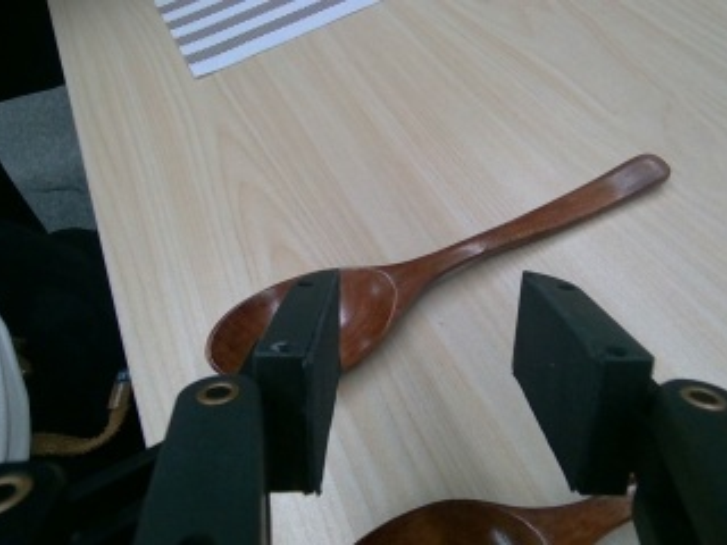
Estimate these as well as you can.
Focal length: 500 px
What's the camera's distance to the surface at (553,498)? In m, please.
It's 0.139 m away.
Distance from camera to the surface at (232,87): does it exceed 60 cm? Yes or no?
no
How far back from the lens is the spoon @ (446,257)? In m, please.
Approximately 0.177 m.
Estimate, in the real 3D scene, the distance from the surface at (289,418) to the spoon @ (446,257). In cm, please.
It's about 11.3 cm.
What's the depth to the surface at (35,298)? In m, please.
Depth: 0.300 m.
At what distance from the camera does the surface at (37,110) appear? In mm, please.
The camera is 1407 mm from the surface at (37,110).
